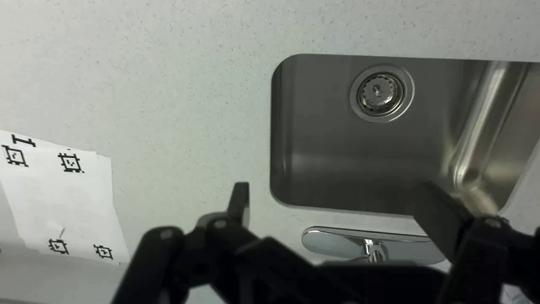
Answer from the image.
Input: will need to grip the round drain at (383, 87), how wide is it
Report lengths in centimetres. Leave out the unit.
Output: 11.6
